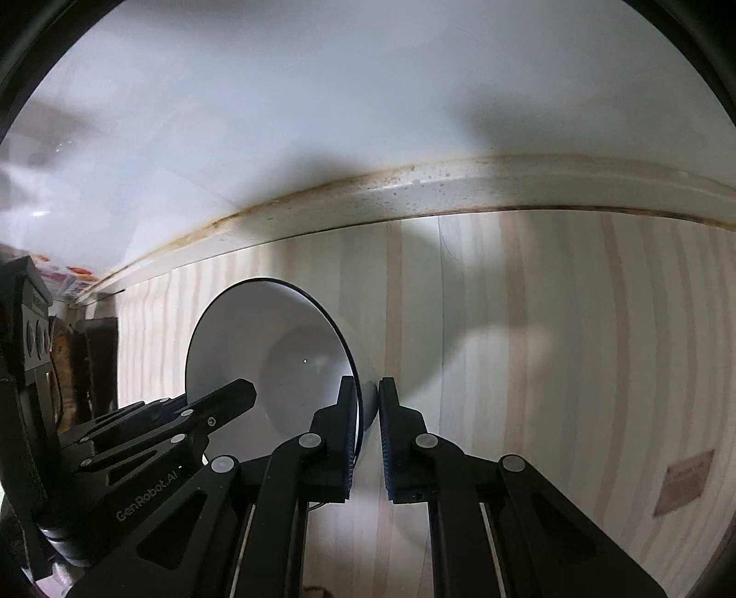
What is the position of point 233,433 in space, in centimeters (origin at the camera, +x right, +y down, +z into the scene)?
(-8.2, 7.5, 15.0)

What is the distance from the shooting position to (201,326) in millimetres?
146

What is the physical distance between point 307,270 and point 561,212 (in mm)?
211

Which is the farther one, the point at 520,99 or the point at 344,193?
the point at 344,193

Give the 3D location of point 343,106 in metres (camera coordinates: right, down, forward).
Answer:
(-0.012, -0.104, 0.117)

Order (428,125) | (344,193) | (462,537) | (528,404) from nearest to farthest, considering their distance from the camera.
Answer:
1. (462,537)
2. (428,125)
3. (528,404)
4. (344,193)

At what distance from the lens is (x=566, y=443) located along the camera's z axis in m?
0.143

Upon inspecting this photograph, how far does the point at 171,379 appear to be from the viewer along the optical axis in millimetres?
313

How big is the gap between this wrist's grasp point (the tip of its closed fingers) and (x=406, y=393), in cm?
7.2

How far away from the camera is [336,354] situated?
0.533 feet

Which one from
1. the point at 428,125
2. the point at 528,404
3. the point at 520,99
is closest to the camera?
the point at 520,99

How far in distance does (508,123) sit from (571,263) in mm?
104

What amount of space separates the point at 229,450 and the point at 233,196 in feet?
0.630

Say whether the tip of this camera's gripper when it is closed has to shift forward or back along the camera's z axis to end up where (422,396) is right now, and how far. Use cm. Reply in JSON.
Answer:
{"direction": "forward", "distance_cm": 5.9}

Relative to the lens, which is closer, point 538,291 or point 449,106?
point 449,106

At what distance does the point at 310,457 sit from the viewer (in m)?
0.070

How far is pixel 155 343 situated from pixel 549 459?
0.490m

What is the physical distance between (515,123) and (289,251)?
0.211 m

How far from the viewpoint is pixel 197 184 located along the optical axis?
17.9 cm

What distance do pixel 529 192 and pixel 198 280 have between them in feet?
1.170

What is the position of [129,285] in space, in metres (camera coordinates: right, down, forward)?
(-0.477, -0.052, 0.419)

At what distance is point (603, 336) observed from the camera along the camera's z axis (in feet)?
0.469

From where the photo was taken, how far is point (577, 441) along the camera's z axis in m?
0.140

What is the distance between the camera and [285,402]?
0.164m

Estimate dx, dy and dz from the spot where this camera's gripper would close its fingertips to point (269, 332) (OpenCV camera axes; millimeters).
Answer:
(-58, -24, 31)

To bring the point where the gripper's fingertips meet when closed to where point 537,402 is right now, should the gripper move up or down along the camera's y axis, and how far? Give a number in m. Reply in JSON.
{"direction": "down", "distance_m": 0.024}
